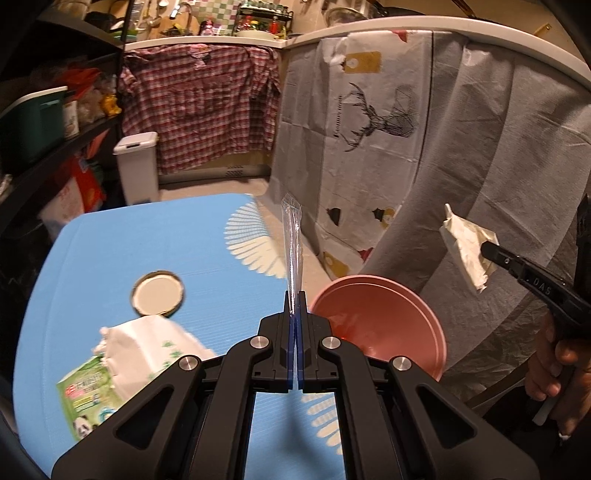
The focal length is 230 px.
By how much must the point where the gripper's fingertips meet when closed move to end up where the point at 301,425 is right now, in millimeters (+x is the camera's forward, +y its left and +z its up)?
(38, -6, -147)

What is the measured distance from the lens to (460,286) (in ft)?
1.140

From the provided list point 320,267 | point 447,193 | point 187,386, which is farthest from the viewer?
point 320,267

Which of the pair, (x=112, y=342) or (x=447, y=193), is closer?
(x=112, y=342)

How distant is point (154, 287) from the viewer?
0.265 meters

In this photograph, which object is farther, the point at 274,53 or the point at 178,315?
the point at 274,53

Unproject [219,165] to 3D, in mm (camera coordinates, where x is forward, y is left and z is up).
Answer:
(1209, 436, 432)

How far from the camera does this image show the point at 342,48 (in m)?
0.430

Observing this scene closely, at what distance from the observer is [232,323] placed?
0.253m

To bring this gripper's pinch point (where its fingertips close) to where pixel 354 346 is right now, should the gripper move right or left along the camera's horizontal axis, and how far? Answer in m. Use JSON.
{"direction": "right", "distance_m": 0.022}

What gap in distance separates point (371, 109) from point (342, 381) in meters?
0.542

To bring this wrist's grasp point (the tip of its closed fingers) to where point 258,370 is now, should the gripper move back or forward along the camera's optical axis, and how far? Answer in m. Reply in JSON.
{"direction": "back", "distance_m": 0.063}

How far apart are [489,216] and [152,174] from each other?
3.729 feet

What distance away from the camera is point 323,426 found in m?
0.168

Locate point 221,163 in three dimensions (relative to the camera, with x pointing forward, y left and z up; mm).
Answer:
(1201, 425, 442)

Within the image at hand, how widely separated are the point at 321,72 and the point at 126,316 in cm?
78.6

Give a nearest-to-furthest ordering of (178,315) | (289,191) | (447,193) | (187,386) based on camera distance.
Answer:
(187,386), (178,315), (447,193), (289,191)

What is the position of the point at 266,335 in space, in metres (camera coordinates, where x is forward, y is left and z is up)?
(0.085, 0.012, -0.038)

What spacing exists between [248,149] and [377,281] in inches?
38.70

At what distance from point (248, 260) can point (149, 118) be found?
993 millimetres

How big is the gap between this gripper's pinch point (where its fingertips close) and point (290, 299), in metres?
0.022

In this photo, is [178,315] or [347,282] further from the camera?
[347,282]

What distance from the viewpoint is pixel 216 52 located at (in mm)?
751

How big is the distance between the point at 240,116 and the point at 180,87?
1.169ft

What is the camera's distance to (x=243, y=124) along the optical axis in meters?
1.034

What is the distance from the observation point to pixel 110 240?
313mm

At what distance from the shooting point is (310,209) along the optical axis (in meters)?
0.822
